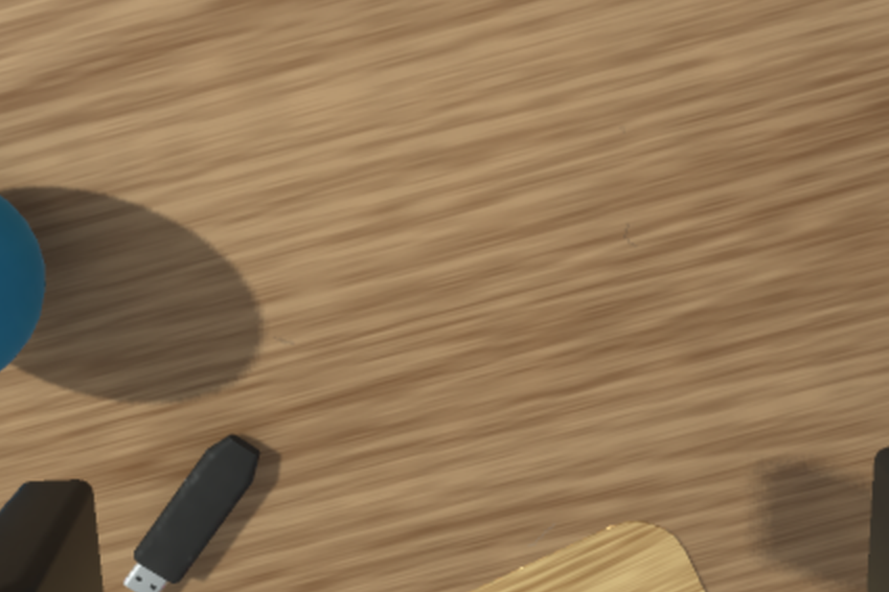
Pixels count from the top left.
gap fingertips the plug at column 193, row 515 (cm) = 11.4
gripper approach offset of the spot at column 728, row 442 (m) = 0.096
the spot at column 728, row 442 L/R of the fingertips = right
